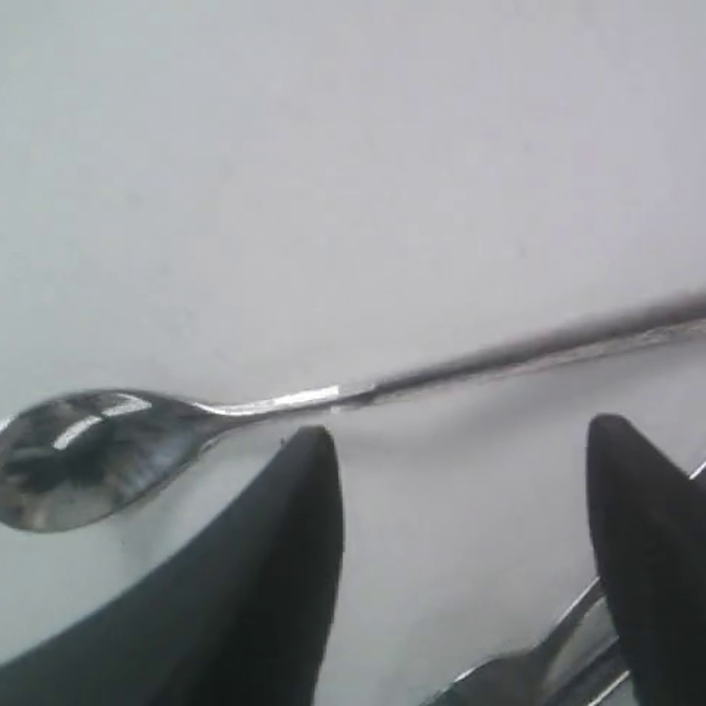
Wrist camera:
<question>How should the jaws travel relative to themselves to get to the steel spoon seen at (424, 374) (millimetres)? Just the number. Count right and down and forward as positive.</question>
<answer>-6, -1, 54</answer>
